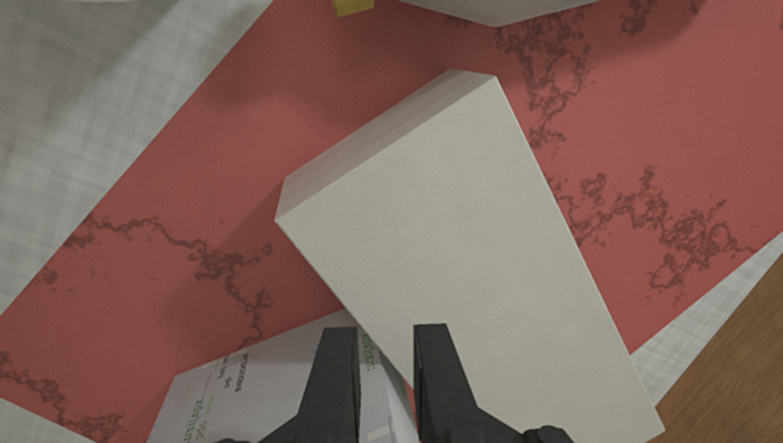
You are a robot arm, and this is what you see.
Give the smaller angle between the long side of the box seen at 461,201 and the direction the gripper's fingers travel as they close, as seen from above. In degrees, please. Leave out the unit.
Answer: 59
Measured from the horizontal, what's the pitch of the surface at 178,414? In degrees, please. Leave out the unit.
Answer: 90
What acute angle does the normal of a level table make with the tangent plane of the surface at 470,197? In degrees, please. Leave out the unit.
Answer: 90
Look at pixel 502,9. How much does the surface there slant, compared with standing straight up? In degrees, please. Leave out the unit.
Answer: 26
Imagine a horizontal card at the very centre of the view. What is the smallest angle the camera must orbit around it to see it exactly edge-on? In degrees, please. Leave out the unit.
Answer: 66
